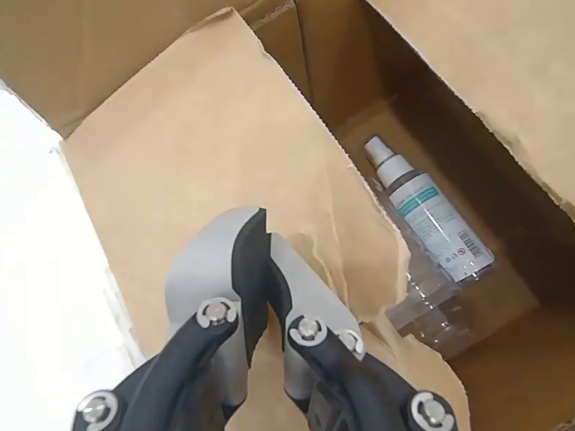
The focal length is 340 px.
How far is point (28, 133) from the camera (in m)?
0.41
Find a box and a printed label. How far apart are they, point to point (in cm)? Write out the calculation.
Box: pixel (454, 8), depth ≈ 15.9 cm
Printed label: pixel (429, 212), depth ≈ 26.0 cm
Difference in the image plane ≈ 9.8 cm
Depth difference = 26.0 − 15.9 = 10.1 cm
Total distance = √(difference in the image plane² + depth difference²) = √(9.8² + 10.1²) = 14.1 cm
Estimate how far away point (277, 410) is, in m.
0.12
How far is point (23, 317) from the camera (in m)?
0.35
